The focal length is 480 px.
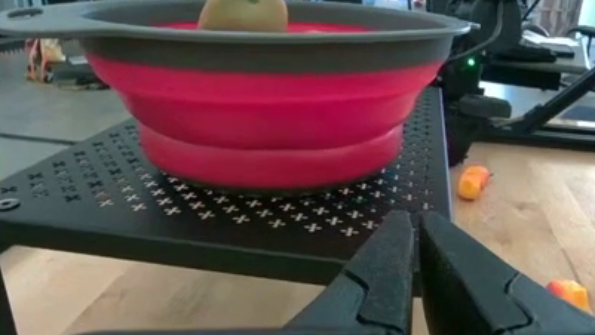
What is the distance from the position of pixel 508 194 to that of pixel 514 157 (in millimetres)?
140

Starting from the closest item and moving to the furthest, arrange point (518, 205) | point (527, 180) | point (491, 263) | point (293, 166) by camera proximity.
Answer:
point (491, 263) < point (293, 166) < point (518, 205) < point (527, 180)

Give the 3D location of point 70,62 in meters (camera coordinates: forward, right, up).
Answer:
(5.106, -2.244, 1.056)

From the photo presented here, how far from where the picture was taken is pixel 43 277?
41.8cm

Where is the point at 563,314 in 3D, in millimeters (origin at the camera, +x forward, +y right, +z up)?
(58, 34, -19)

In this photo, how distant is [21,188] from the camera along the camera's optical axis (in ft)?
0.802

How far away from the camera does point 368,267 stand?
3.00 inches

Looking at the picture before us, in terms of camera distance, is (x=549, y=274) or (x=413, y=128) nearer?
(x=413, y=128)

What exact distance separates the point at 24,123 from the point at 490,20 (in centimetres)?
400.8

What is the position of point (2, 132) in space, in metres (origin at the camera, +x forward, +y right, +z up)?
(3.661, -2.045, 0.252)

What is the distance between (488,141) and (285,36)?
2.107 ft

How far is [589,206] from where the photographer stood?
513mm

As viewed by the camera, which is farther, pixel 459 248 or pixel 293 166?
pixel 293 166

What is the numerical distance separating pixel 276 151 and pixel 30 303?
0.927ft

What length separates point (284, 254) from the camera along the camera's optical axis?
0.624ft

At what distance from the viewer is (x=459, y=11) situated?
527mm

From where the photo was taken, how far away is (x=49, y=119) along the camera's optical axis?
12.870 feet

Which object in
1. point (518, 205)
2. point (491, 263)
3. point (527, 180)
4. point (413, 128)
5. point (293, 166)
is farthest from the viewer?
point (527, 180)

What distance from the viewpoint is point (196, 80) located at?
18.1cm

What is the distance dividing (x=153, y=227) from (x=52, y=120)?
4.136m

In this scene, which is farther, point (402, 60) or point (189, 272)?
point (189, 272)

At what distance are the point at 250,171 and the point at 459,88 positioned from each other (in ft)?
1.444

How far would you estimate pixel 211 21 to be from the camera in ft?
0.895
